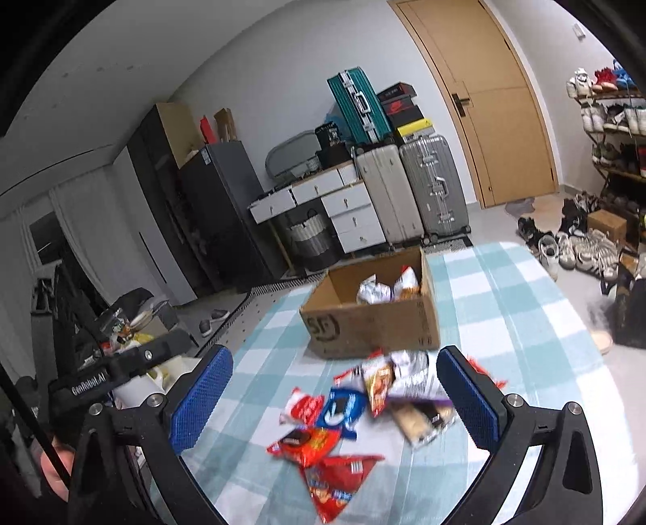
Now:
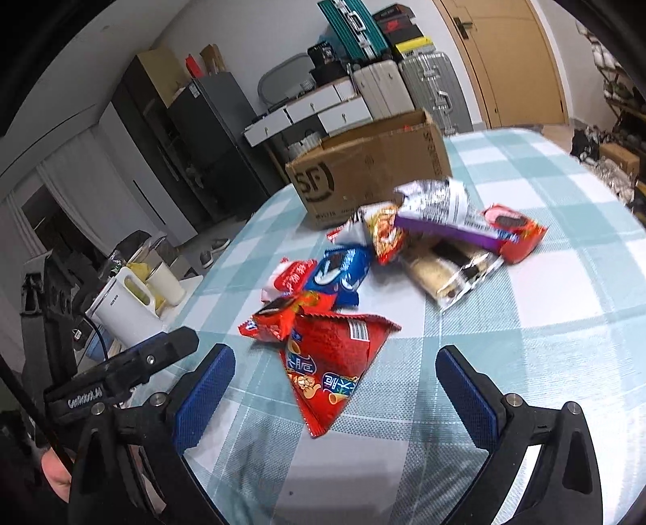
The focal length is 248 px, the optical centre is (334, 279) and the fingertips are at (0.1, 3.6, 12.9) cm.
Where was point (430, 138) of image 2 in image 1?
[421, 305]
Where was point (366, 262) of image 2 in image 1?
[363, 404]
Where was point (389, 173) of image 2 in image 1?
[385, 328]
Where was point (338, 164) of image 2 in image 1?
[344, 318]
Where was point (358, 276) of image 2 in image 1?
[356, 415]
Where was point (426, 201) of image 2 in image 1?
[410, 381]
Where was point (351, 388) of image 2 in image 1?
[350, 497]
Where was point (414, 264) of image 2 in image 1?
[399, 412]
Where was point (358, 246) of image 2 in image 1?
[357, 392]
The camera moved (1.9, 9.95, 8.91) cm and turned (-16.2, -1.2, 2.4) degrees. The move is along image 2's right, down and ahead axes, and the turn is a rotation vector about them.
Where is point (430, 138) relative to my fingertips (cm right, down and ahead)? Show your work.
Match in image 1: (421, 305)
Lens distortion: too large to triangulate
Depth ~ 23.6 cm
Right of the camera ~ 11.0 cm
Down from the camera ~ -16.1 cm
From the fingertips = (right, down, depth) - fingertips = (11.0, -16.1, 23.6) - (0.1, 3.6, 12.9) = (10.9, -19.7, 10.7) cm
Is that point where the fingertips would close? no
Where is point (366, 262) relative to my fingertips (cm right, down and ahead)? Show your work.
Match in image 1: (363, 404)
Lens distortion: too large to triangulate
Depth ~ 26.4 cm
Right of the camera = (x - centre x) * depth / focal length = (366 - 334) * 26.4 / 248 = 3.4 cm
Down from the camera = (y - centre y) * depth / focal length = (262 - 279) * 26.4 / 248 = -1.8 cm
From the fingertips = (right, down, depth) - fingertips = (3.4, -1.8, 26.4) - (0.1, 3.6, 12.9) = (3.3, -5.4, 13.5) cm
Is that point where the fingertips would close? no
